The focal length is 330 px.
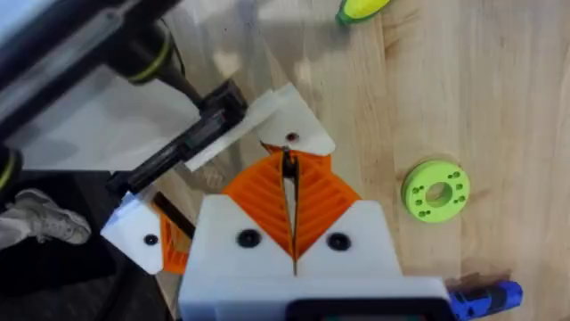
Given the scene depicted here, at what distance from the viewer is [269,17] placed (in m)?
0.362

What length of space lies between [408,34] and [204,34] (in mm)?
235

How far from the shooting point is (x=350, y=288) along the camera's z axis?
0.110 metres

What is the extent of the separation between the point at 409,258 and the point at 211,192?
31.0 centimetres

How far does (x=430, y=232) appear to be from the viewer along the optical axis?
18.91 inches

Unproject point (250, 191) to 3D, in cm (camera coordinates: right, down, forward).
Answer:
(-2.0, 1.9, 16.8)

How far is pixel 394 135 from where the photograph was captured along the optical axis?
0.423 m

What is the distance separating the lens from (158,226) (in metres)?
0.241

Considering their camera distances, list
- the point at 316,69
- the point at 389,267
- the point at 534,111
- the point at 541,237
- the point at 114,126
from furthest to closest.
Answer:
1. the point at 541,237
2. the point at 534,111
3. the point at 316,69
4. the point at 114,126
5. the point at 389,267

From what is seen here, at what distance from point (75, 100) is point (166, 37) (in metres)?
0.048

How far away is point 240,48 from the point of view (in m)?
0.370

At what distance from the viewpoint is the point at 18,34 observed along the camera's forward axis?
0.075 metres

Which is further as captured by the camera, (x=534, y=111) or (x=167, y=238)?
(x=534, y=111)

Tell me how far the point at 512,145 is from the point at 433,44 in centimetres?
18.8

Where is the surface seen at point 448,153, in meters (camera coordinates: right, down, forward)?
(0.215, -0.002, 0.439)

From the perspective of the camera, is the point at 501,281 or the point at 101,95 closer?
the point at 101,95

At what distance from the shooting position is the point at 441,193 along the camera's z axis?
1.494 ft

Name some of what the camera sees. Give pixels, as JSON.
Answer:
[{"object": "vegetable", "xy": [362, 9]}]
